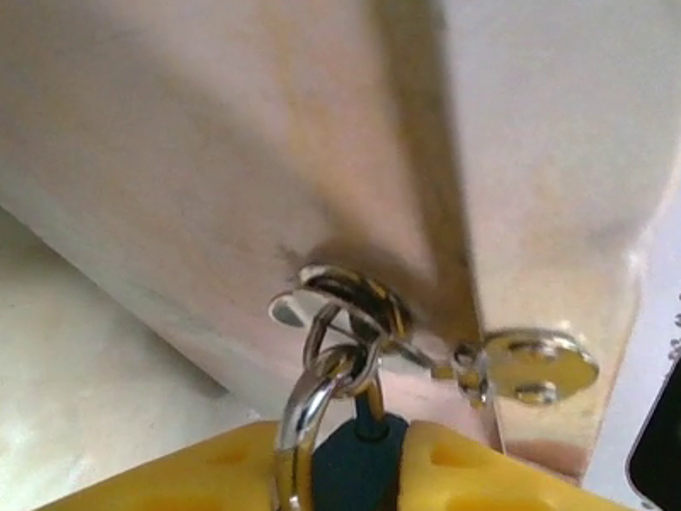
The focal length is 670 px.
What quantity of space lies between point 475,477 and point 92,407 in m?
0.091

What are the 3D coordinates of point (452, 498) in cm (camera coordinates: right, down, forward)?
(1.2, 2.6, 7.3)

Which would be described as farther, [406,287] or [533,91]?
[406,287]

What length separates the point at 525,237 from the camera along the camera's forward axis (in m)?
0.063

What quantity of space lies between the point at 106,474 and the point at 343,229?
104mm

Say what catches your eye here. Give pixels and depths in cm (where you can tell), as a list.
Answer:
- silvery shackle [302,435]: 7.5 cm
- ring hasp [351,305]

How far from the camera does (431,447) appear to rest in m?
0.085

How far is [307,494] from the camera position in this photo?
76 mm

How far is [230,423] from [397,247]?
139 millimetres

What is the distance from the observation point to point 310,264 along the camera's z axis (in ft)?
0.275

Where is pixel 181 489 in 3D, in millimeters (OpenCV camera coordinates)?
(-17, 25, 74)

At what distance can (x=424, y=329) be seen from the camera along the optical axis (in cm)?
8.6

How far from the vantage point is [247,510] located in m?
0.070

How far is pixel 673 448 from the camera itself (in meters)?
0.163

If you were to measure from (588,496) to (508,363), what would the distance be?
16mm

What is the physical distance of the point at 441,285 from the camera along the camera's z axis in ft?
0.246

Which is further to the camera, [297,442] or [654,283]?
[654,283]
